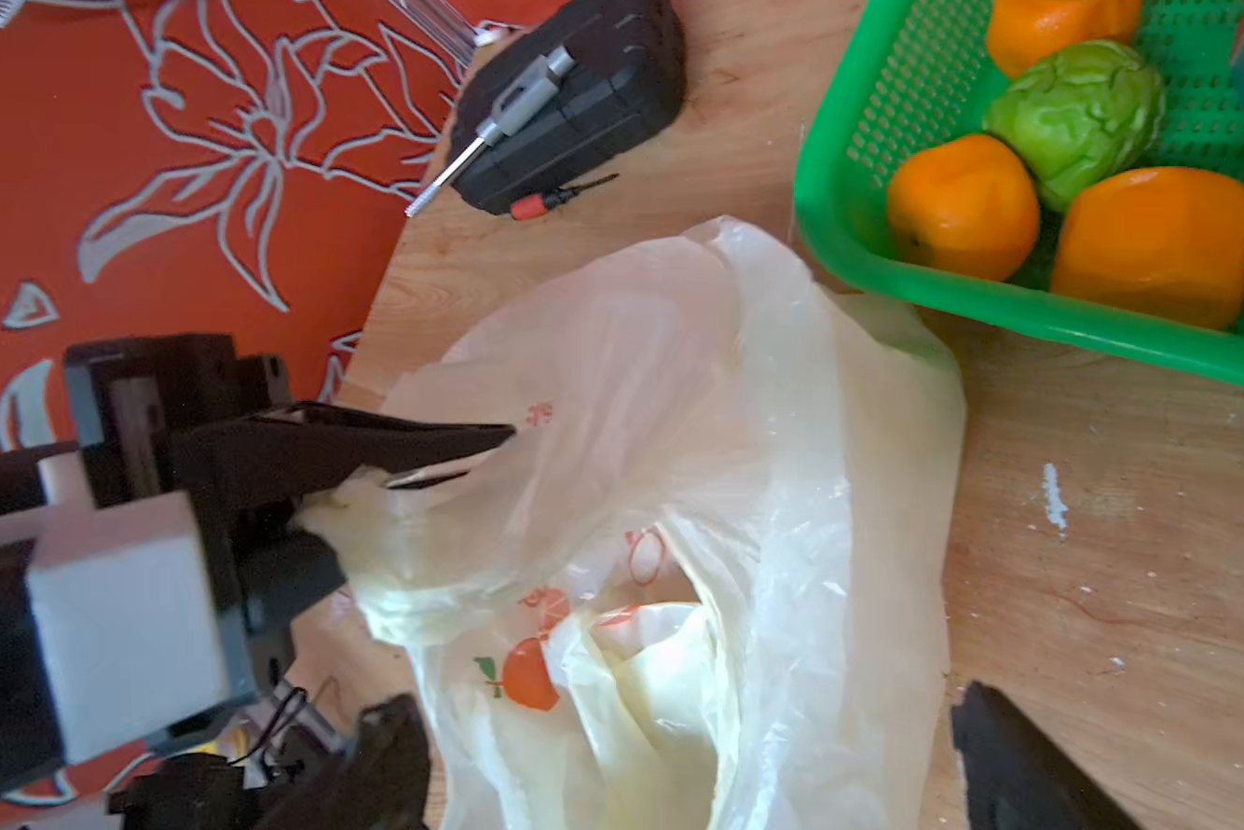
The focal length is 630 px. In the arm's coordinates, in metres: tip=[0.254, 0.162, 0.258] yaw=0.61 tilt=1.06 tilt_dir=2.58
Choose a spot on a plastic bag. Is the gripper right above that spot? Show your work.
Plastic bag: pixel (676, 659)
Going straight down, the gripper lands at: (1007, 705)
Gap right in the image ≈ -0.156 m
Gap up in the image ≈ 0.021 m
Image right, in the arm's axes = (cos(yaw), sin(yaw)) = (cos(0.61), sin(0.61)) = (0.820, 0.573)
Image up, in the arm's axes = (-sin(yaw), cos(yaw)) = (-0.573, 0.820)
Move = gap right × image right + gap up × image up = -0.156 × (0.820, 0.573) + 0.021 × (-0.573, 0.820) = (-0.140, -0.072) m
Goal = tip + move = (0.254, 0.162) + (-0.140, -0.072) = (0.114, 0.090) m
Distance to move = √((-0.140)² + (-0.072)²) = 0.157 m
Lined up (within 0.02 m)? 0.157 ≥ 0.02, so no
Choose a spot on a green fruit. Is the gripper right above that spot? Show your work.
Green fruit: pixel (1080, 112)
Going straight down, the gripper lands at: (1007, 705)
Gap right in the image ≈ 0.089 m
Gap up in the image ≈ 0.217 m
Image right, in the arm's axes = (cos(yaw), sin(yaw)) = (cos(0.61), sin(0.61)) = (0.820, 0.573)
Image up, in the arm's axes = (-sin(yaw), cos(yaw)) = (-0.573, 0.820)
Move = gap right × image right + gap up × image up = 0.089 × (0.820, 0.573) + 0.217 × (-0.573, 0.820) = (-0.051, 0.229) m
Goal = tip + move = (0.254, 0.162) + (-0.051, 0.229) = (0.203, 0.391) m
Distance to move = √((-0.051)² + 0.229²) = 0.235 m
Lined up (within 0.02 m)? 0.235 ≥ 0.02, so no
